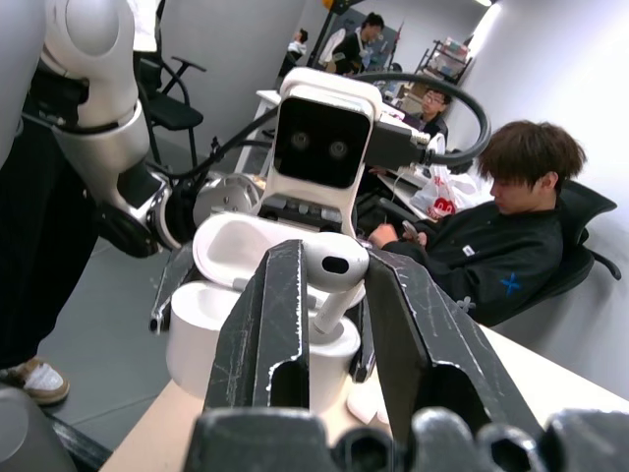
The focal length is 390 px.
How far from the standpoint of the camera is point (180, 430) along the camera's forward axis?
0.955ft

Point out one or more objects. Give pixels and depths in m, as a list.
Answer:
- earbud (332, 263): 0.097 m

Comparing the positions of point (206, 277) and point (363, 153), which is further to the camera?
point (363, 153)

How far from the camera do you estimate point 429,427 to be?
0.046 meters

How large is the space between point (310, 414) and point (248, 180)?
0.250 metres

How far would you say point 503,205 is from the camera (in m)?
0.955

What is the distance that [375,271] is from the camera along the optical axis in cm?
8.3

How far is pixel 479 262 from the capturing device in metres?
0.929

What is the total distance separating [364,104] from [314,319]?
9.5 cm

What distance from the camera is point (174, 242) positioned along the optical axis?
1.109ft

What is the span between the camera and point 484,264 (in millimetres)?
908

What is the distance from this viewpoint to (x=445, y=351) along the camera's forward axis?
6.0 centimetres

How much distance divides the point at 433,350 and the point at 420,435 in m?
0.017

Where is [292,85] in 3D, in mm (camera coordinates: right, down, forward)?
(-7, -64, 166)

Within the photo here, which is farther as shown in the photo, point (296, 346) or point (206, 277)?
point (206, 277)

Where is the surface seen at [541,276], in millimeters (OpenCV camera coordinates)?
(541, 100, 895)

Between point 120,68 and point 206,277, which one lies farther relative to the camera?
point 120,68

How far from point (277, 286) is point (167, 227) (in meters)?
0.287
